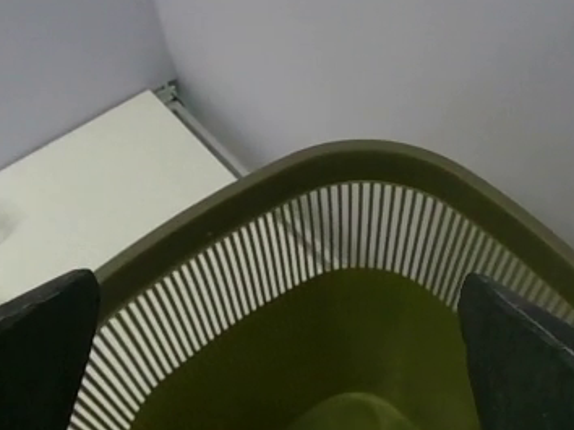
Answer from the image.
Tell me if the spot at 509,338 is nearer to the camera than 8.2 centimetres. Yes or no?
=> No
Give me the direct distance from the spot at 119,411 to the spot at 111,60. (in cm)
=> 49.8 centimetres
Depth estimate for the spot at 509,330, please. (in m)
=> 0.113 metres
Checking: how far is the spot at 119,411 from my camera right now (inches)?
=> 13.8 inches
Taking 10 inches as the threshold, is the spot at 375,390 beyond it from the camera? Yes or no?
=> Yes
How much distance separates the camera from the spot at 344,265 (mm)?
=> 421 millimetres
